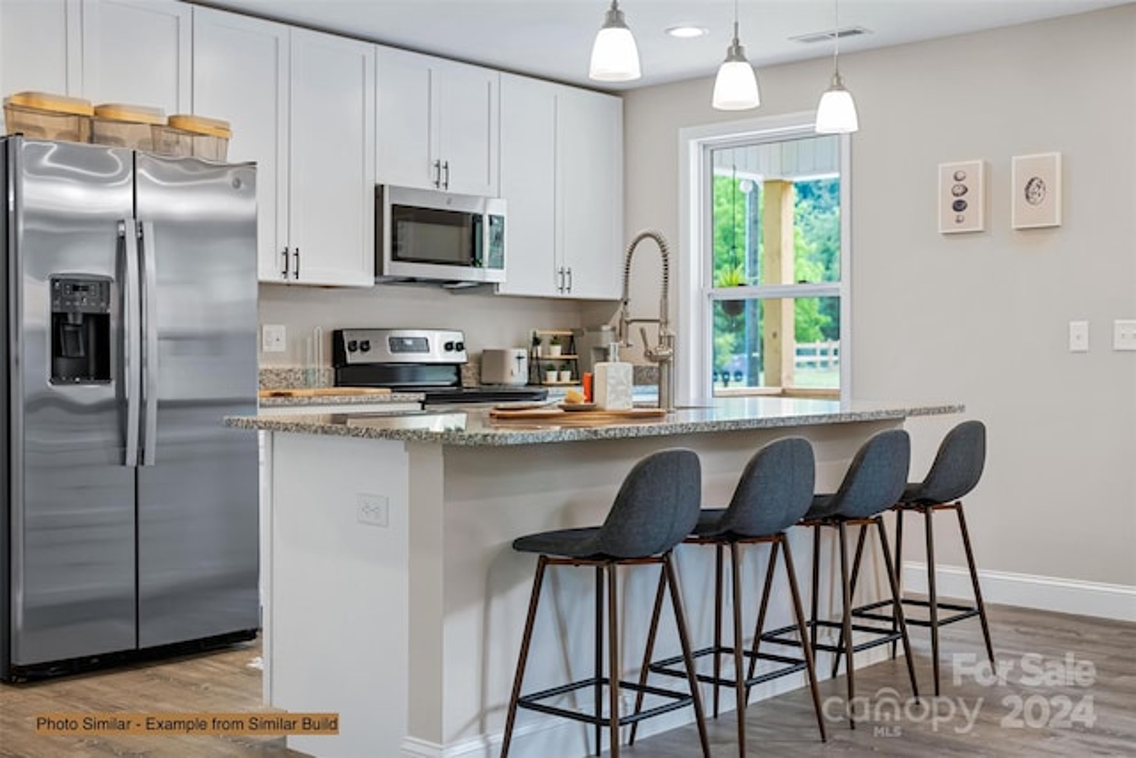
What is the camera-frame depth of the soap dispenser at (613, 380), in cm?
400.8
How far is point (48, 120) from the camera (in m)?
4.520
